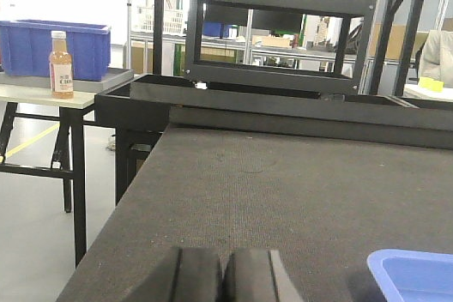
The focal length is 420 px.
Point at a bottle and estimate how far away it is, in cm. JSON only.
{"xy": [60, 64], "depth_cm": 118.9}
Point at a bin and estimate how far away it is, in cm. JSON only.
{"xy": [28, 47], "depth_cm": 129.3}
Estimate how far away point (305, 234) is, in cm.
49.3
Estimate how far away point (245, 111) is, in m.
0.91
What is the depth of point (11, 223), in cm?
204.8
